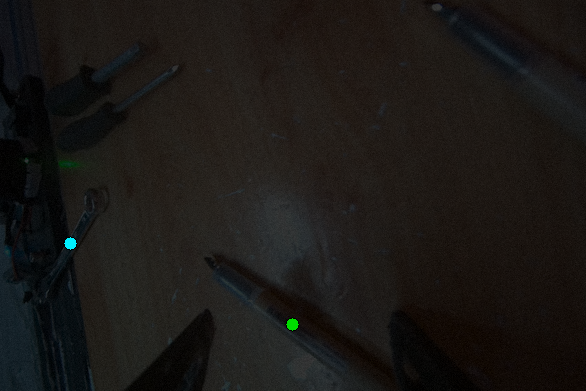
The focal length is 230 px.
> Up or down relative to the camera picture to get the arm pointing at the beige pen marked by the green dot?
down
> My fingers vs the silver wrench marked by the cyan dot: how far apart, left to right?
22.1 centimetres left
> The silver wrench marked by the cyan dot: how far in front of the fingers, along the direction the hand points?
around 11.9 centimetres
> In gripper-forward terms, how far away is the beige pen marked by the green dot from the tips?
around 0.9 centimetres
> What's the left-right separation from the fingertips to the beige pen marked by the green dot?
0.3 centimetres left
